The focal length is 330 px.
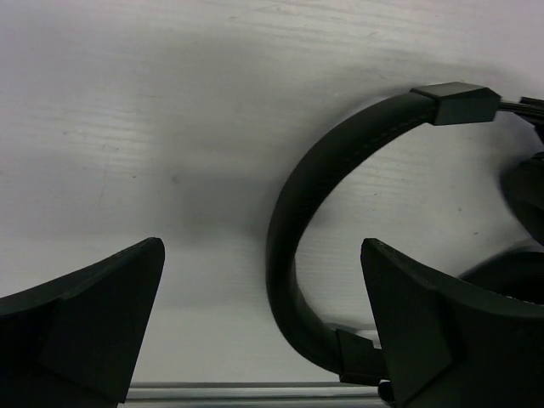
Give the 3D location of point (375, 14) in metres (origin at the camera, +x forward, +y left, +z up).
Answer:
(0.144, -0.044, 0.085)

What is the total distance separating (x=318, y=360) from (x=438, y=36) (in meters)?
0.18

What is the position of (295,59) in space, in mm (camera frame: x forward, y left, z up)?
(149, -9, 67)

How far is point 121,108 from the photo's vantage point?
15.0 cm

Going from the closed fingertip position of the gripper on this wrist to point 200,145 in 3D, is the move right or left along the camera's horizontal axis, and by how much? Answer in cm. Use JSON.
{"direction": "left", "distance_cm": 3.0}

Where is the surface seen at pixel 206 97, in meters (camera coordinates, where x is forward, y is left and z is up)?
(0.152, 0.031, 0.051)

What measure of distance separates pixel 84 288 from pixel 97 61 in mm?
102

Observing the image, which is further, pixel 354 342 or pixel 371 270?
pixel 354 342

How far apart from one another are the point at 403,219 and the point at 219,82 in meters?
0.12

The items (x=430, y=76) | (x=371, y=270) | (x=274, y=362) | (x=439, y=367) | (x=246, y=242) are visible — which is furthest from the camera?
(x=274, y=362)

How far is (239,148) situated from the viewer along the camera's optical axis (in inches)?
6.44

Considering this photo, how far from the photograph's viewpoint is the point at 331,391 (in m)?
0.25

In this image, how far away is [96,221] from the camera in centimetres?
17.3

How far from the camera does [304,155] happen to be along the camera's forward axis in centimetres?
15.4

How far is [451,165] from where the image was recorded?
0.18 m

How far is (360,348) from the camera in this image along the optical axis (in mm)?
205

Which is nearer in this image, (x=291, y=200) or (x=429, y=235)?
(x=291, y=200)

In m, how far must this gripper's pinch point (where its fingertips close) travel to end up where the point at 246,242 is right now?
0.04

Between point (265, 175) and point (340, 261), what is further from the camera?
point (340, 261)

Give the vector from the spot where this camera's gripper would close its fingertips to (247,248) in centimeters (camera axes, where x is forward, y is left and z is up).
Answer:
(4.0, 0.9, -0.6)

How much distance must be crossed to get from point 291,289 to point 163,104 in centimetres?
10.9

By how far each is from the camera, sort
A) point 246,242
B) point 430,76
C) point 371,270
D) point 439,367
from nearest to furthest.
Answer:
point 439,367, point 371,270, point 430,76, point 246,242

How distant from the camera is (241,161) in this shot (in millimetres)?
167

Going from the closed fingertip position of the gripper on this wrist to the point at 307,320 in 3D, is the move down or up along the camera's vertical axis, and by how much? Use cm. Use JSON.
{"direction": "down", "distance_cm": 4.8}

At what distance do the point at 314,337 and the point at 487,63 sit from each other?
168mm

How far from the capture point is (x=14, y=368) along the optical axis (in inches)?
2.60

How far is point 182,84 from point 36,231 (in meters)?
0.11
